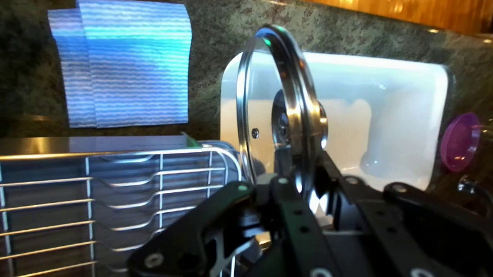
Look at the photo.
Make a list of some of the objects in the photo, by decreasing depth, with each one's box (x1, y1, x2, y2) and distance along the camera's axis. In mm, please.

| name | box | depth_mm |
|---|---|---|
| blue striped cloth | [49, 0, 191, 128] | 382 |
| metal dish rack | [0, 141, 241, 277] | 372 |

